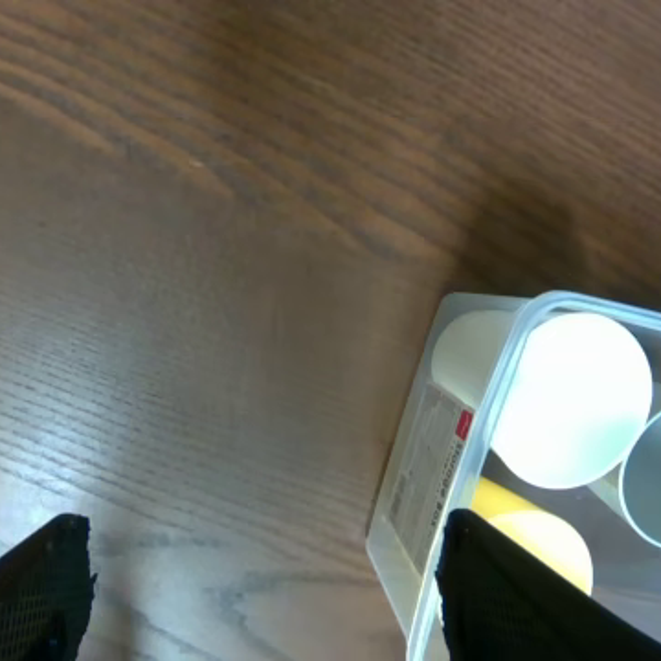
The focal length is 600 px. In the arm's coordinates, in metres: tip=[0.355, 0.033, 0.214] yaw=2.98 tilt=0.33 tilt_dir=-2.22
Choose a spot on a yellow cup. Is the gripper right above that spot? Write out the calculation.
Yellow cup: pixel (531, 526)
Spot straight below the gripper: (182, 326)
Gap right in the picture ≈ 0.153 m
Gap up in the picture ≈ -0.080 m
Picture right, in the arm's axes = (cos(yaw), sin(yaw)) = (cos(2.98), sin(2.98)) = (-0.987, 0.161)
Picture up, in the arm's axes = (-sin(yaw), cos(yaw)) = (-0.161, -0.987)
Move = gap right × picture right + gap up × picture up = 0.153 × (-0.987, 0.161) + (-0.080) × (-0.161, -0.987) = (-0.138, 0.104) m
Target = tip + move = (0.355, 0.033) + (-0.138, 0.104) = (0.217, 0.137) m
Length of the move = √((-0.138)² + 0.104²) = 0.173 m
Lined up (within 0.02 m)? 0.173 ≥ 0.02, so no
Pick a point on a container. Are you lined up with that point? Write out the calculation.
Container: pixel (658, 586)
Spot straight below the gripper: (182, 326)
Gap right in the picture ≈ 0.311 m
Gap up in the picture ≈ -0.179 m
Picture right, in the arm's axes = (cos(yaw), sin(yaw)) = (cos(2.98), sin(2.98)) = (-0.987, 0.161)
Picture up, in the arm's axes = (-sin(yaw), cos(yaw)) = (-0.161, -0.987)
Move = gap right × picture right + gap up × picture up = 0.311 × (-0.987, 0.161) + (-0.179) × (-0.161, -0.987) = (-0.278, 0.227) m
Target = tip + move = (0.355, 0.033) + (-0.278, 0.227) = (0.077, 0.260) m
Length of the move = √((-0.278)² + 0.227²) = 0.359 m
Lined up (within 0.02 m)? 0.359 ≥ 0.02, so no
